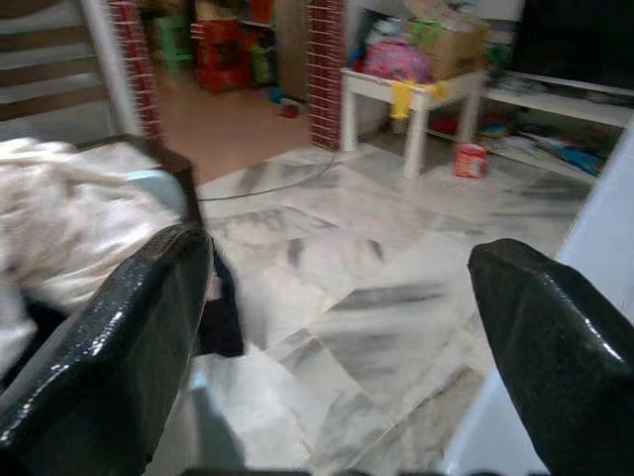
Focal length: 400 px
Input: Tell me the distance from the camera to the surface at (358, 297). Report lengths in centimetres.
Output: 121.7
Input: Tell me the distance from the camera to the surface at (174, 363). Report lengths in centimetres.
Output: 7.8
Input: Tell me the distance from the camera to the surface at (550, 345). Report lengths in centimetres.
Output: 6.9
Input: Tell me the distance from the camera to the surface at (11, 160). Report lengths in centimetres.
Output: 38.4
Input: Tell me the distance from the camera to the surface at (48, 253). Report lengths in centimetres.
Output: 35.1
